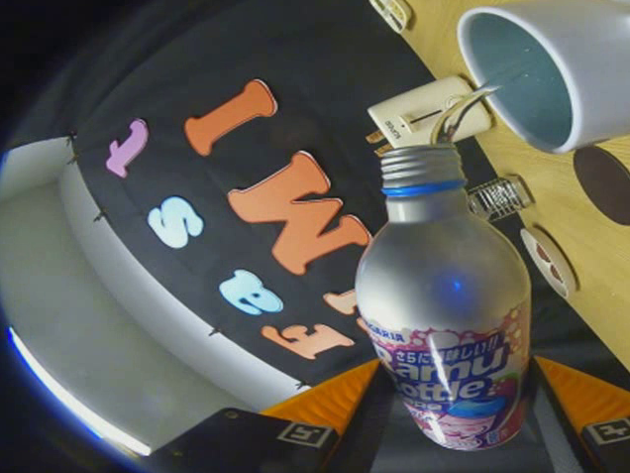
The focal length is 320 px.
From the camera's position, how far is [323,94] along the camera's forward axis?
2.611 feet

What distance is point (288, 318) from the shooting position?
1281 millimetres

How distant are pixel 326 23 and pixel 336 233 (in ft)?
2.35

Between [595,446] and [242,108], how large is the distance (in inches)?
38.66

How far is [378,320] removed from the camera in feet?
0.34

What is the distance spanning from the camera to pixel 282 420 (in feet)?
0.29

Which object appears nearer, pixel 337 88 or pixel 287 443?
pixel 287 443

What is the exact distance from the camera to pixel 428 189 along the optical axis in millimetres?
97

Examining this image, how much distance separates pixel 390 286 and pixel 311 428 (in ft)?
0.19

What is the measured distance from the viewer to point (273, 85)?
31.67 inches

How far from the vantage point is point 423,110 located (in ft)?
1.41

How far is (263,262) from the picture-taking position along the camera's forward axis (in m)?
1.13

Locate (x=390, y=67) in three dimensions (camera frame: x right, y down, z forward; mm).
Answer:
(148, -496, 719)

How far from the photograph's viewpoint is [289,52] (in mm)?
750

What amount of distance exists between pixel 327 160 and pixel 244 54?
0.45 metres

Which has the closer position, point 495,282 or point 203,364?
point 495,282

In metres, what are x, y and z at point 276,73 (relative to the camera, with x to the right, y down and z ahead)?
(-0.151, -0.491, 0.786)

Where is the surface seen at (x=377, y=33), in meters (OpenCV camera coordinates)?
(0.093, -0.595, 0.676)

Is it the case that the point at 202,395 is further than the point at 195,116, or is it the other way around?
the point at 202,395

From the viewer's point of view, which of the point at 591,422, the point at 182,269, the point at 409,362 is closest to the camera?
the point at 591,422

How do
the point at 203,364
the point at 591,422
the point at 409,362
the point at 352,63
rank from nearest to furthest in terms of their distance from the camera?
the point at 591,422
the point at 409,362
the point at 352,63
the point at 203,364

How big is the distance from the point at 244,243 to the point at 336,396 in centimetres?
102.1

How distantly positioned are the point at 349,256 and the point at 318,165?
14.10 inches
